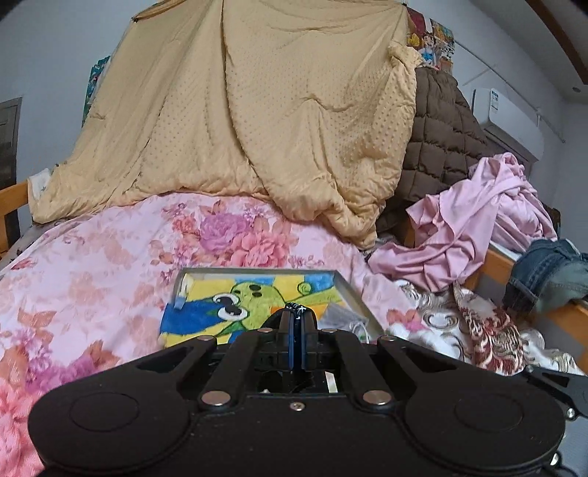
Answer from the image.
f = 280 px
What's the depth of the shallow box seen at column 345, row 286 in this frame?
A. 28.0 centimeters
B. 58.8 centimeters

B.

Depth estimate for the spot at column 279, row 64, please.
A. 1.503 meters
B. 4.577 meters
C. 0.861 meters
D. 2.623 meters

C.

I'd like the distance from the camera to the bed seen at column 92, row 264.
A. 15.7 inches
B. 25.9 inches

A.

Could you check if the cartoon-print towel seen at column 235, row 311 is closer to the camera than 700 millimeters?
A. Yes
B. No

A.

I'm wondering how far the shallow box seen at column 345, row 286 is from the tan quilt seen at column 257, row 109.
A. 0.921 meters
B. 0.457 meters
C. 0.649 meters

C.

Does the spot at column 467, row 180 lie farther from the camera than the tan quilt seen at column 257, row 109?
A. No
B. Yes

A.

